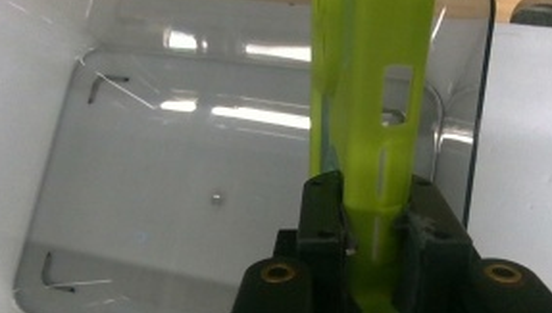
<question>What's the distance from my viewpoint to the flat lime-green plastic case at (370, 91)?
[A] 16 centimetres [B] 4 centimetres [C] 8 centimetres</question>
<answer>C</answer>
<question>Give the depth of point (162, 2) relative to the camera.
[A] 51 centimetres [B] 96 centimetres [C] 27 centimetres</question>
<answer>C</answer>
<question>Does the camera see point (172, 196) from a shorter distance than point (551, 152)?
[A] Yes [B] No</question>
<answer>B</answer>
<question>Depth estimate for point (341, 271), please.
[A] 14 centimetres [B] 7 centimetres [C] 4 centimetres [D] 26 centimetres</question>
<answer>B</answer>
<question>What is the depth value of point (499, 304)?
[A] 61 centimetres [B] 28 centimetres [C] 6 centimetres [D] 13 centimetres</question>
<answer>C</answer>
<question>Distance of point (541, 208) from the lens?
[A] 19 centimetres [B] 9 centimetres [C] 39 centimetres [D] 5 centimetres</question>
<answer>A</answer>
<question>How far does the camera sit from point (410, 283)?
[A] 8 centimetres [B] 4 centimetres</question>
<answer>A</answer>
